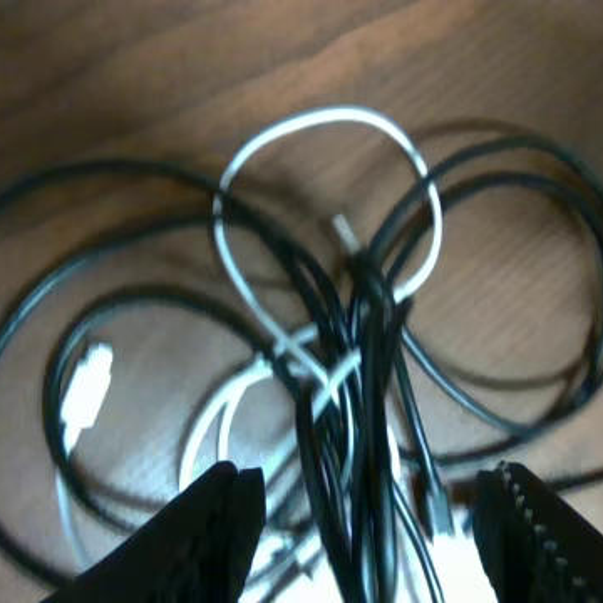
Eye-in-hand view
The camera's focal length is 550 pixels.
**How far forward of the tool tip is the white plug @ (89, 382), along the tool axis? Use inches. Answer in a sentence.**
The along-axis distance from the fingertips to the white plug @ (89, 382) works out to 3.0in.

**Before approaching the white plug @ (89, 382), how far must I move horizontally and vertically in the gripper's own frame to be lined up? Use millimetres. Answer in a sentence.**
Aligning the claw with the white plug @ (89, 382) in the end effector's frame takes 91mm left and 29mm down.

